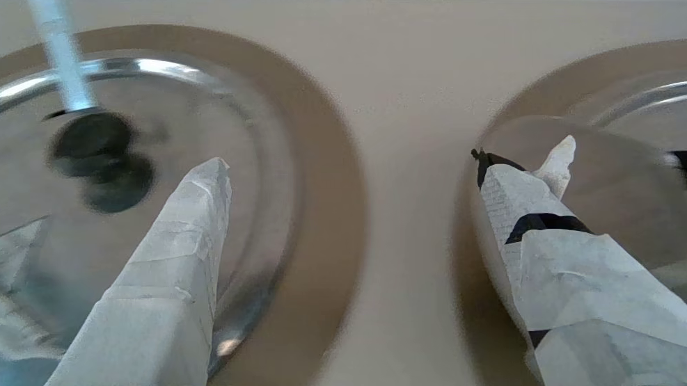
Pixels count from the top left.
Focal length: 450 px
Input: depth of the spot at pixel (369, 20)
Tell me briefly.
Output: About 32.2 centimeters.
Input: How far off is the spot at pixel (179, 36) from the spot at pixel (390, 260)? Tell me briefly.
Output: I get 23.0 centimeters.
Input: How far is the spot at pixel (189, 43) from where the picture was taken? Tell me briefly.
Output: Somewhere near 31.1 centimeters.
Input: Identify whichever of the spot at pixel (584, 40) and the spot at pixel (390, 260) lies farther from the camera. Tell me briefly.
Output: The spot at pixel (584, 40), it's more distant.
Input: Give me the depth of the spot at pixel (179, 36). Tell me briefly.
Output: The spot at pixel (179, 36) sits about 31.8 centimeters away.
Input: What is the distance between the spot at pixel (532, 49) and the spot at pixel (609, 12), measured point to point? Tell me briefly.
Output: They're about 6.8 centimeters apart.
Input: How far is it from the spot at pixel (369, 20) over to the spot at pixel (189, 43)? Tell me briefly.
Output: Approximately 13.0 centimeters.
